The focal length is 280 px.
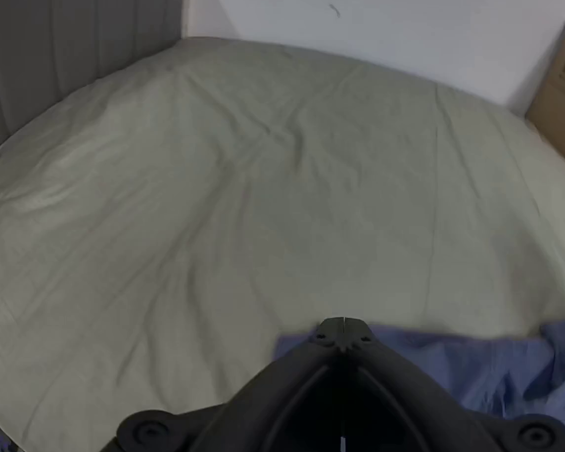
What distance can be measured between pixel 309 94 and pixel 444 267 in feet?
1.525

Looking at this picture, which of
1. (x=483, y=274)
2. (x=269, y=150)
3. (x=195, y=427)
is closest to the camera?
(x=195, y=427)

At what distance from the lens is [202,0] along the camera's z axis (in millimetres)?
860

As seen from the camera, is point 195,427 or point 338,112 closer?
point 195,427

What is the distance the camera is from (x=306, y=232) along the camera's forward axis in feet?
0.982

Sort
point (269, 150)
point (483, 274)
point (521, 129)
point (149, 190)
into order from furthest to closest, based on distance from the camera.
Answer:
point (521, 129) > point (269, 150) > point (149, 190) > point (483, 274)

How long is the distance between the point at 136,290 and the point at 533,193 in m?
0.649

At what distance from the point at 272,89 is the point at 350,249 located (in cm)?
43.5

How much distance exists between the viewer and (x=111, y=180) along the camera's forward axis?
0.332m

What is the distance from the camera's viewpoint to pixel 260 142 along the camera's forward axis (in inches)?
16.13

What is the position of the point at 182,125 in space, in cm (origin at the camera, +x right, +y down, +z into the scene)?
(-17.1, -15.9, 43.1)

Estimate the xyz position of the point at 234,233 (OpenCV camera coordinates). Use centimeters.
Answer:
(-4.9, 0.8, 29.0)

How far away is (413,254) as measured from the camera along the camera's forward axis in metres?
0.285

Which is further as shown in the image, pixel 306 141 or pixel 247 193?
pixel 306 141

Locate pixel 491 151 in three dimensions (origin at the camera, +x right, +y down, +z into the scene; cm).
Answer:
(46.2, -16.5, 49.3)

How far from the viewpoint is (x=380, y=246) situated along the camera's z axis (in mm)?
291

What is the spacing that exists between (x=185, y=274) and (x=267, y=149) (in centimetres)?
22.4

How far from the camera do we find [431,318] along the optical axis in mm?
232

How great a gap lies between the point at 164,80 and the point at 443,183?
0.629 m

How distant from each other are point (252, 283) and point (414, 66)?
3.418 feet

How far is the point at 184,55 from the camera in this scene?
2.423 feet

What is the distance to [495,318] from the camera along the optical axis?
227mm

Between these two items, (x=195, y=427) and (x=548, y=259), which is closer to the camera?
(x=195, y=427)
